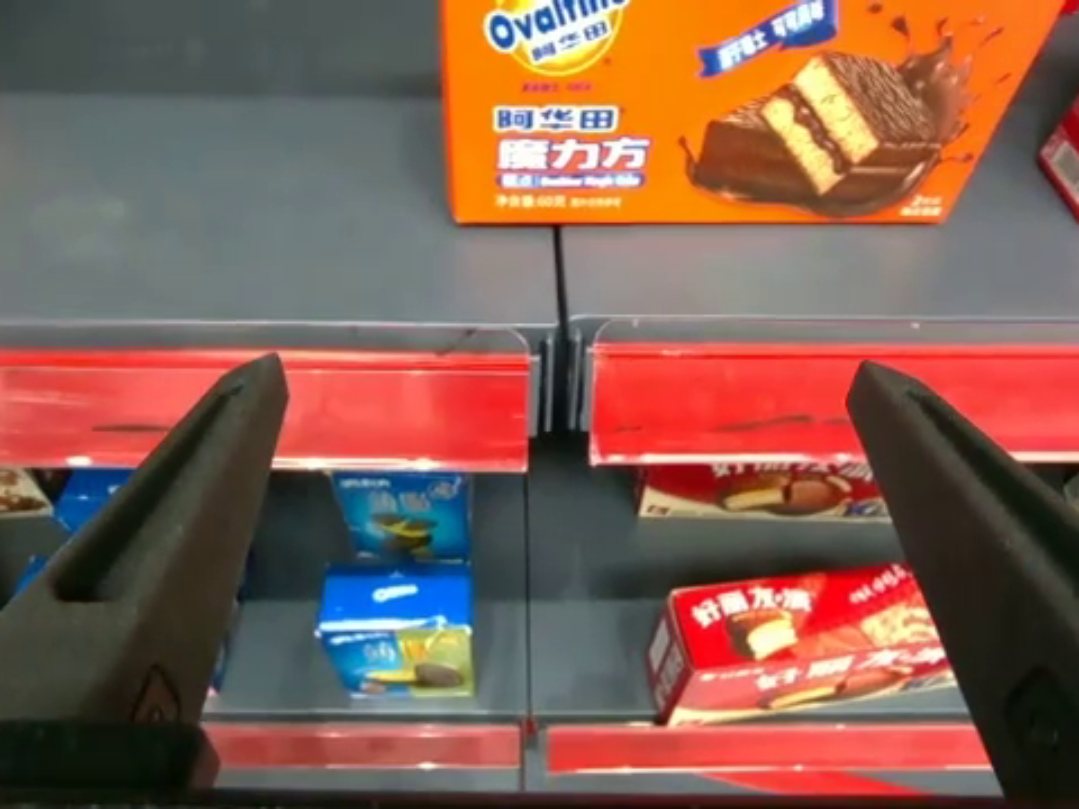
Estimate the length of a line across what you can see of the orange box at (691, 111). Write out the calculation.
Physical size ~ 17.6 cm
Opposite edges: (448, 111), (1003, 111)
Apparent size = 1003 - 448 = 555 px
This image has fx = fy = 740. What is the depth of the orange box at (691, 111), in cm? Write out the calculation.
Distance from the camera = focal length * physical size / apparent size = 740 * 17.6 / 555 = 23.5 cm
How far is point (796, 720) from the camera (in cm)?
56.2
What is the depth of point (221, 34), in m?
0.361
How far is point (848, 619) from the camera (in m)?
0.497
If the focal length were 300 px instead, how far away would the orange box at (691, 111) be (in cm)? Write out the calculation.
Distance from the camera = focal length * physical size / apparent size = 300 * 17.6 / 555 = 9.5 cm
